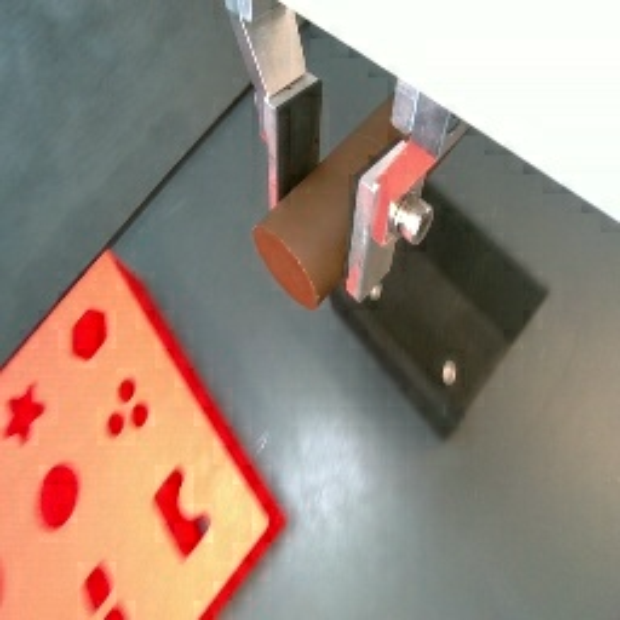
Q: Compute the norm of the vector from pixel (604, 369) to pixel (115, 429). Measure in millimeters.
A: About 367 mm apart.
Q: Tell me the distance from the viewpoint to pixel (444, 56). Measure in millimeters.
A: Its depth is about 68 mm.
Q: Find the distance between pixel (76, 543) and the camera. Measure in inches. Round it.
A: The camera is 11 in from pixel (76, 543).
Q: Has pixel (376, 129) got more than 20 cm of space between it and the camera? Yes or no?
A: no
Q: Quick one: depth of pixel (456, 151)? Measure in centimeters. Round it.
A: I'd say 35 cm.
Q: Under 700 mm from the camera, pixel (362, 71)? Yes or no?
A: yes
